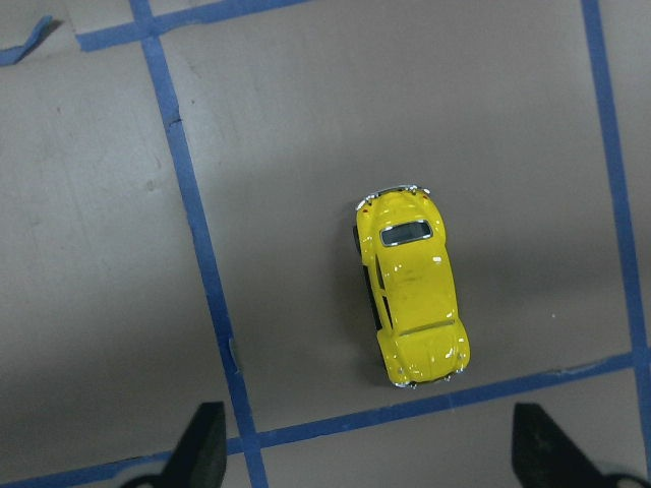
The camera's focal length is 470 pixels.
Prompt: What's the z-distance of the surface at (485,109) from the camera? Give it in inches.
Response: Close to 10.0 in.

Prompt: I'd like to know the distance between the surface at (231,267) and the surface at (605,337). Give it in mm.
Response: ~218 mm

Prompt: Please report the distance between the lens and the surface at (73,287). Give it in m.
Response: It's 0.256 m away.

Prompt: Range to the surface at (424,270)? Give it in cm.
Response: It's 24.5 cm away.

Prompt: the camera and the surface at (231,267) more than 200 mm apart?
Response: yes

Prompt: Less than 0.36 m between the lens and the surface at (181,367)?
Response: yes

